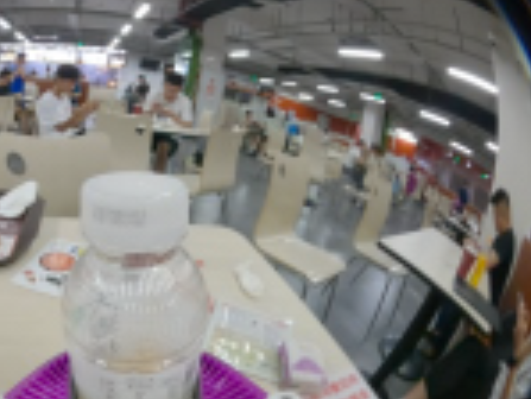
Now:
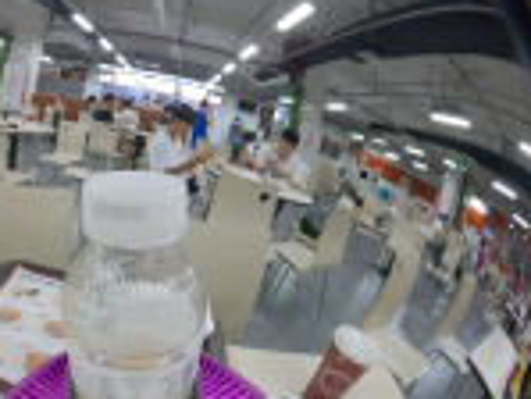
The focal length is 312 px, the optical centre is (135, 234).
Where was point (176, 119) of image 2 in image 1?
[59, 78]
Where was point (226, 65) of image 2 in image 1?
[123, 27]
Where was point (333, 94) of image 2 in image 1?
[233, 42]
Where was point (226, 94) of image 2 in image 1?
[128, 55]
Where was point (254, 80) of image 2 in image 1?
[154, 38]
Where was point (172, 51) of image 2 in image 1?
[71, 21]
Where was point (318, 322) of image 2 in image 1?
hidden
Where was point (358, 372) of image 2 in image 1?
hidden
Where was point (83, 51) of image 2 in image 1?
out of view
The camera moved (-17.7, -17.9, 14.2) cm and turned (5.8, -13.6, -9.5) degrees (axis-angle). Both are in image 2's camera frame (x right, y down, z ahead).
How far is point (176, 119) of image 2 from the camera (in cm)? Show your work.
In image 1: (59, 78)
Lens distortion: too large to triangulate
Estimated depth: about 238.9 cm
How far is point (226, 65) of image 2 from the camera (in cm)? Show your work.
In image 1: (123, 27)
Lens distortion: too large to triangulate
Estimated depth: about 686.6 cm
